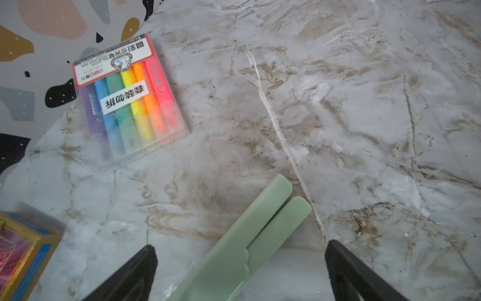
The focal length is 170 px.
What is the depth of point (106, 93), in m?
0.183
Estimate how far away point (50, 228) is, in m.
0.161
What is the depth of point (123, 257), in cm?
15.0
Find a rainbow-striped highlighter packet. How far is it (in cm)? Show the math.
Position in the image: (127, 103)
Opposite edges: (84, 120), (168, 84)
Span in pixels = sqrt((168 - 84)**2 + (120 - 84)**2) = 91 px
Physical span ~ 9.5 cm
Depth = focal length * physical span / span in pixels = 170 * 9.5 / 91 = 17.7 cm
